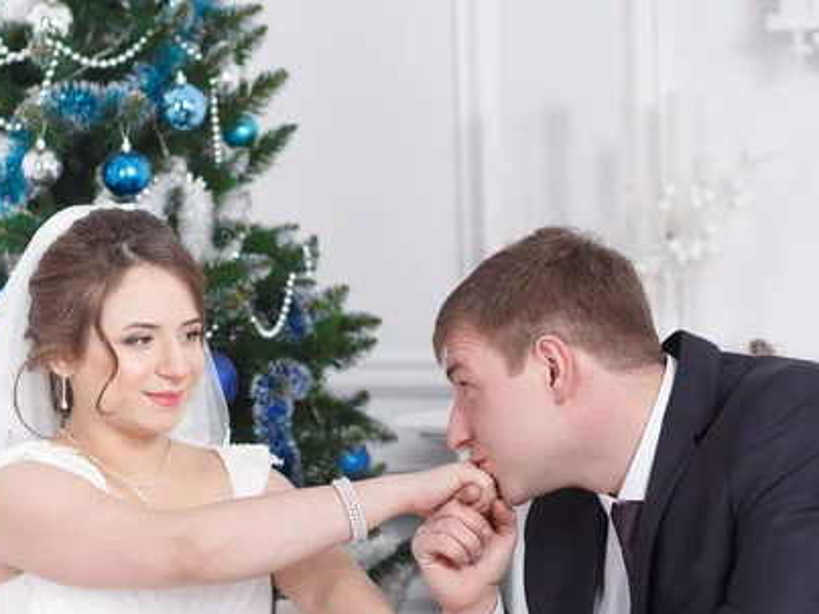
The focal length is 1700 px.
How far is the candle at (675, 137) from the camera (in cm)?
392.4
